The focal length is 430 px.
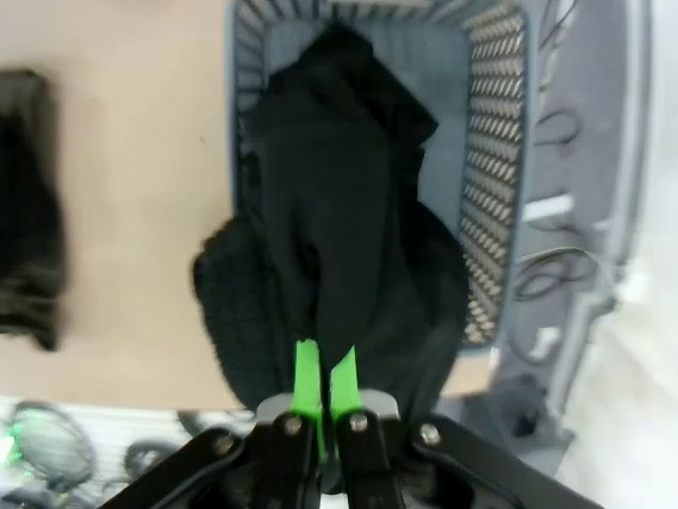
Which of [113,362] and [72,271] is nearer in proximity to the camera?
[72,271]

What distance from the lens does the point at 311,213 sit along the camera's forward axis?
0.14m

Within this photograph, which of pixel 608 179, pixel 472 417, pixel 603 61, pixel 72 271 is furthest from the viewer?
pixel 472 417

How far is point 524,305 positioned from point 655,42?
112.2cm

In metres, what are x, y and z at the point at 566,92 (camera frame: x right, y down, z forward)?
(0.765, -0.550, 1.257)

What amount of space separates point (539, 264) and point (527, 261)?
5.5 centimetres

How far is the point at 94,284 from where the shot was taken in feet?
1.50

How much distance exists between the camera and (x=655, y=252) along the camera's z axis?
122.9 centimetres

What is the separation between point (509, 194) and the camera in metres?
0.33

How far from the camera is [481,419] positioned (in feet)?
4.97

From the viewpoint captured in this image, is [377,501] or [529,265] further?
[529,265]

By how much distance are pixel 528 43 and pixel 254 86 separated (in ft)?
0.73

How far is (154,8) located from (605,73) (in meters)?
1.47

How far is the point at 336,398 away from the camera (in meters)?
0.12

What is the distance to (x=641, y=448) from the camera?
1.20 metres

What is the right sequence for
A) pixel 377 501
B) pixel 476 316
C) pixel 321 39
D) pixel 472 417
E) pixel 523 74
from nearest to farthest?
pixel 377 501 < pixel 523 74 < pixel 321 39 < pixel 476 316 < pixel 472 417

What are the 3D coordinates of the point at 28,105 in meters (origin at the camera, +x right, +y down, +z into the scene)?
(-0.309, -0.148, 0.334)

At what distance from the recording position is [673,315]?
3.728 ft

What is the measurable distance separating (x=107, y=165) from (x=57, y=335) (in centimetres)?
24.6

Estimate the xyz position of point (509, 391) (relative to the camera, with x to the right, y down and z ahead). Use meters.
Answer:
(0.689, 0.555, 1.610)

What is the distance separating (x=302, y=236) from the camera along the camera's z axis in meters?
0.15

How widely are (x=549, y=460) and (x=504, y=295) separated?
1.35m

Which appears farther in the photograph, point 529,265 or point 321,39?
point 529,265
